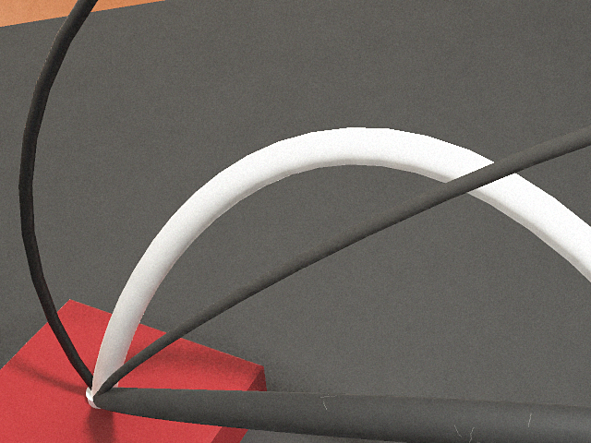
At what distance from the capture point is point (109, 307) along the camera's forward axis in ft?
1.615

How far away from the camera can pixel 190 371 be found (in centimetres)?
41.2

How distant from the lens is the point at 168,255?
1.012 ft

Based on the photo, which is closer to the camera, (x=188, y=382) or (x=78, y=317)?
(x=188, y=382)

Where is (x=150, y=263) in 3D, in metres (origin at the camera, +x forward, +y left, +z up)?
(0.314, 0.053, -0.015)

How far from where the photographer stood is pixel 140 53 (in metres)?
0.739

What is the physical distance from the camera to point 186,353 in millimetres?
422

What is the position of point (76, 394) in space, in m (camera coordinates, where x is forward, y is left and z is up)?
(0.405, 0.103, -0.082)

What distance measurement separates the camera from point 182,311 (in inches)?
19.13

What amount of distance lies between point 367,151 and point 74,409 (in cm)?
21.7

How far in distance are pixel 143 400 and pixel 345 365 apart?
0.572 ft

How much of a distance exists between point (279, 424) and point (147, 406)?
0.085 meters

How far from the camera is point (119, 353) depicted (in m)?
0.360

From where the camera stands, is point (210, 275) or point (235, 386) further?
point (210, 275)

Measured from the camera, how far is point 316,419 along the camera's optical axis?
20.4 cm

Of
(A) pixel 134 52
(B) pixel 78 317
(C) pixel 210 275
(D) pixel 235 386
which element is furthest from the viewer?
(A) pixel 134 52

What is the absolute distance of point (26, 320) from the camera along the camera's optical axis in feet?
1.603

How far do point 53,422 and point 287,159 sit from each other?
0.199m

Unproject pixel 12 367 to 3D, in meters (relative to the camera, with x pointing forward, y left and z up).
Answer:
(0.422, 0.139, -0.072)

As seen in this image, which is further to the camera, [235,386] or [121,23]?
[121,23]

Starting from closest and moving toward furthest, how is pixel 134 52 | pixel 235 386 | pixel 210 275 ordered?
pixel 235 386 → pixel 210 275 → pixel 134 52

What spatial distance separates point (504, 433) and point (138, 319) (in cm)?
19.7

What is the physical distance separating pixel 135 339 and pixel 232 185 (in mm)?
177
